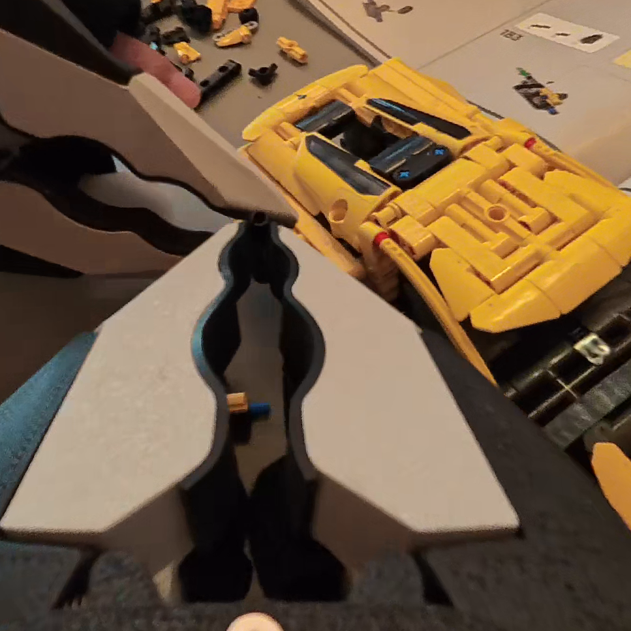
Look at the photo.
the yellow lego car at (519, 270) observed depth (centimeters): 16.2
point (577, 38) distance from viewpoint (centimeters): 29.0
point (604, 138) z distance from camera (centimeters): 24.5
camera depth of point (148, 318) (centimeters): 9.7
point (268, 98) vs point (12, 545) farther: point (268, 98)
